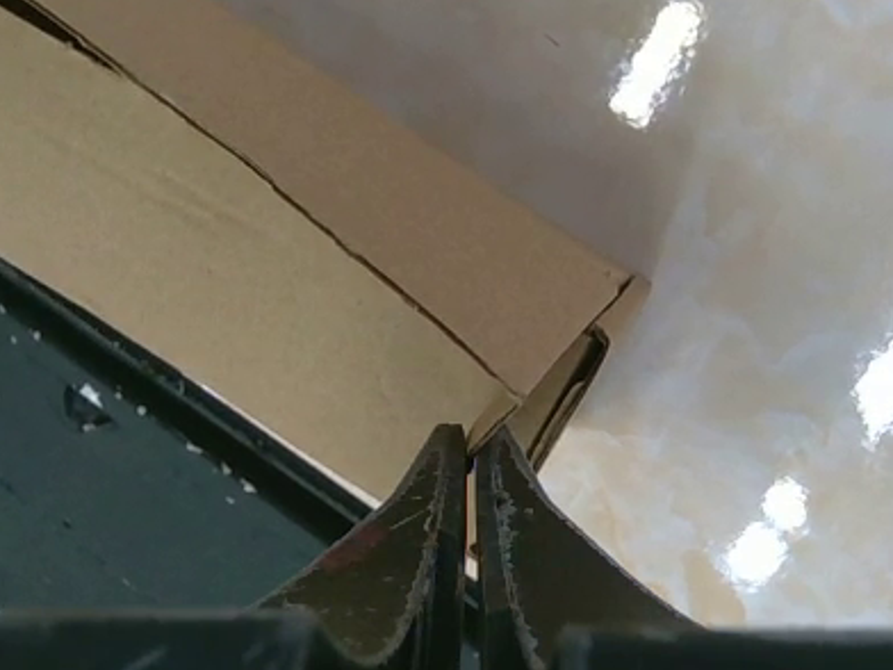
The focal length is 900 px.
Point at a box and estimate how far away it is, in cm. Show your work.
Location: (12, 71)
Edge pixels: (47, 283), (223, 9)
Span in the image = sqrt((223 - 47)^2 + (283 - 9)^2) = 326 px
Actual span: about 6.9 cm
Distance = focal length * actual span / span in the image = 900 * 6.9 / 326 = 19.0 cm
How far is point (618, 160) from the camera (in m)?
0.238
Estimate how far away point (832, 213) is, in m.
0.226
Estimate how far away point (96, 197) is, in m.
0.180
